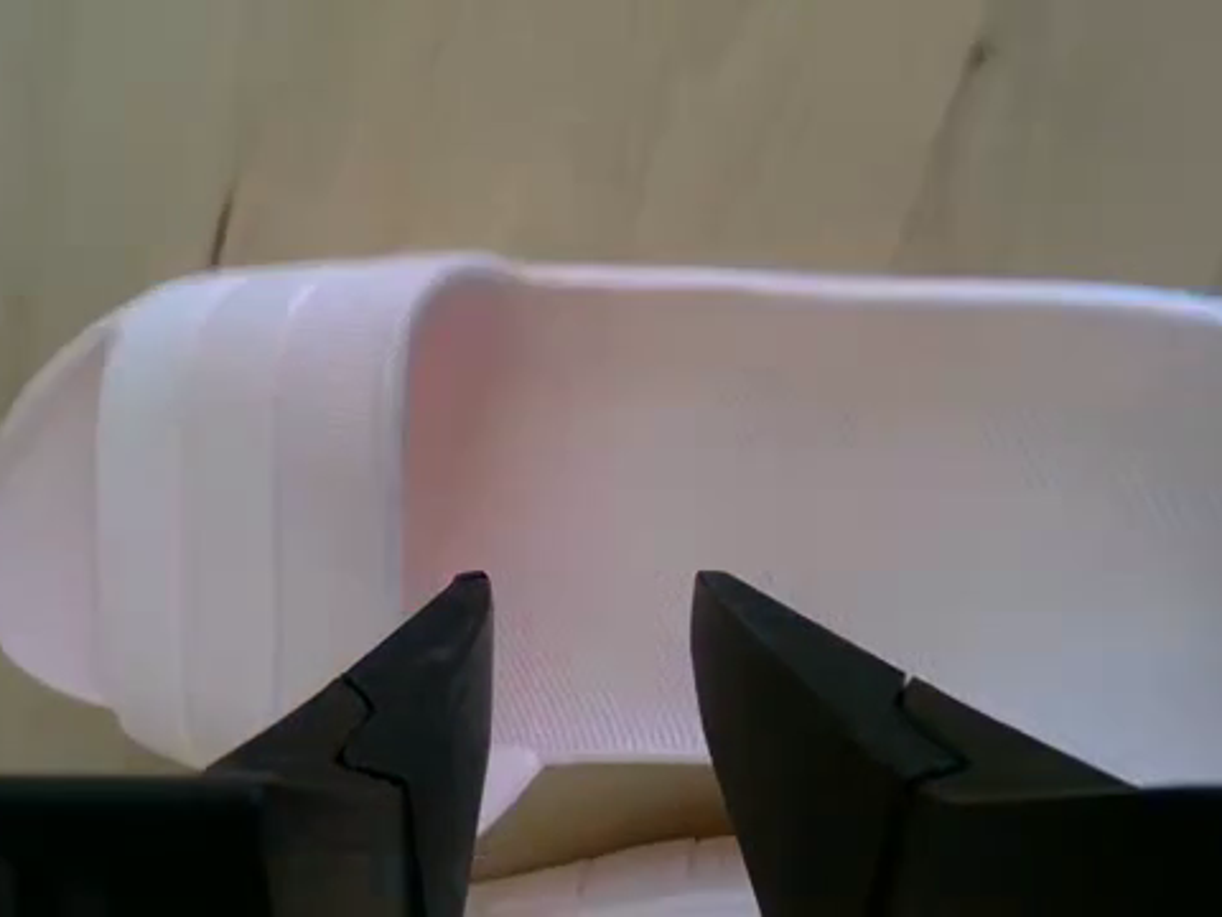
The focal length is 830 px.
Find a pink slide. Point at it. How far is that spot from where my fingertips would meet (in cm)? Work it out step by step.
Where the fingertips would meet: pixel (574, 610), depth ≈ 11.0 cm
Pink slide: pixel (986, 459), depth ≈ 14.8 cm
Forward = object depth - fingertip depth = 14.8 - 11.0 = 3.8 cm
Right of the fingertips ≈ 7.8 cm
Down from the fingertips ≈ -2.0 cm
Straight-line distance = sqrt(forward^2 + right^2 + down^2) = sqrt(3.8^2 + 7.8^2 + (-2.0)^2) = 8.9 cm
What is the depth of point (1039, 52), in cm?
13.8
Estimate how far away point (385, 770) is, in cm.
6.2
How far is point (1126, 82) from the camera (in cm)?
13.6
